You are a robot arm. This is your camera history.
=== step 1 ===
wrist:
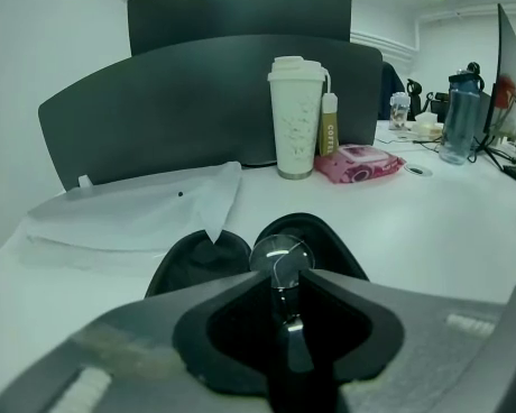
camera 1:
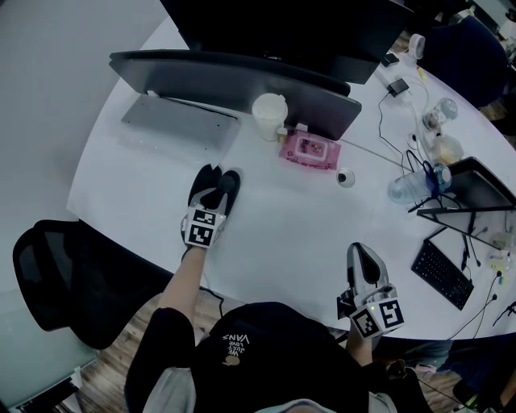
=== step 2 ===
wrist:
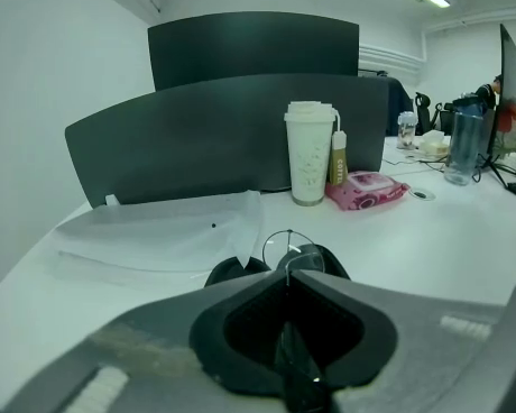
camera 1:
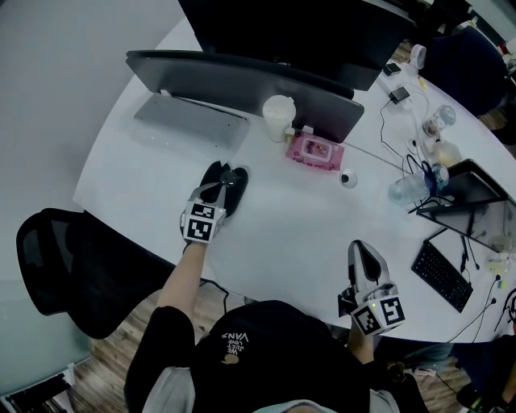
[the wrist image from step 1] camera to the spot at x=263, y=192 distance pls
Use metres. 0.271
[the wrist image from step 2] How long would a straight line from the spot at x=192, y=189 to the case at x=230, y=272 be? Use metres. 0.242
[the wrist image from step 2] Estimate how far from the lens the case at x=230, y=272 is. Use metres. 0.195
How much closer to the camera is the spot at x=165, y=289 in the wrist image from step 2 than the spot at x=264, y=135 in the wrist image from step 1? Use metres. 0.102
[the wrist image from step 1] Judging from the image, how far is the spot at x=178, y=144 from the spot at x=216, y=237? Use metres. 0.234
